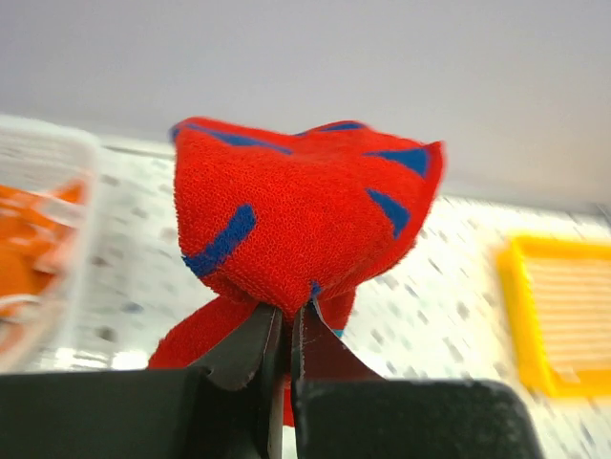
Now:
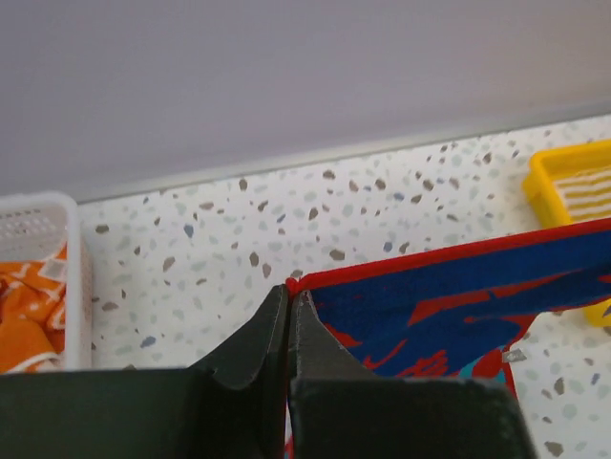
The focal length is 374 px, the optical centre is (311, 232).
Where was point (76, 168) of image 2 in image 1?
[97, 109]
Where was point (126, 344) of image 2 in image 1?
[107, 305]
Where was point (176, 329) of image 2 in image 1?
[164, 302]
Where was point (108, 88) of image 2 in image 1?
[177, 49]
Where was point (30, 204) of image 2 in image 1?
[54, 134]
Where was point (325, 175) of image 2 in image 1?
hidden
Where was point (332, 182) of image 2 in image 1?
hidden
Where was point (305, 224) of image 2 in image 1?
hidden
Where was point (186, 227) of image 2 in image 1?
hidden
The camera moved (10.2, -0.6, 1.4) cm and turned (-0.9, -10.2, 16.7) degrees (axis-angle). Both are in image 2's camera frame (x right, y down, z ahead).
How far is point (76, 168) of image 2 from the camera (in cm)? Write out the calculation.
In image 1: (97, 109)
Lens distortion: small
Without the rotation = (97, 109) rotated by (0.9, 10.2, -16.7) degrees = (153, 166)
Parallax in x = 153 - 76 = 77 px
Pixels from centre = 153 - 311 = -158 px
Depth = (focal length · move right - pixels from centre · move ahead) / parallax = (374 · 10.2 - (-158) · 1.4) / 77 = (3814.8 - (-221.2)) / 77 = 4036 / 77 = 52.4 cm
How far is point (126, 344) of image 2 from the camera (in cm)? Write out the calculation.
In image 1: (107, 305)
Lens distortion: small
Without the rotation = (107, 305) rotated by (0.9, 10.2, -16.7) degrees = (212, 336)
Parallax in x = 212 - 126 = 86 px
Pixels from centre = 212 - 311 = -99 px
Depth = (focal length · move right - pixels from centre · move ahead) / parallax = (374 · 10.2 - (-99) · 1.4) / 86 = (3814.8 - (-138.6)) / 86 = 3953.4 / 86 = 46.0 cm
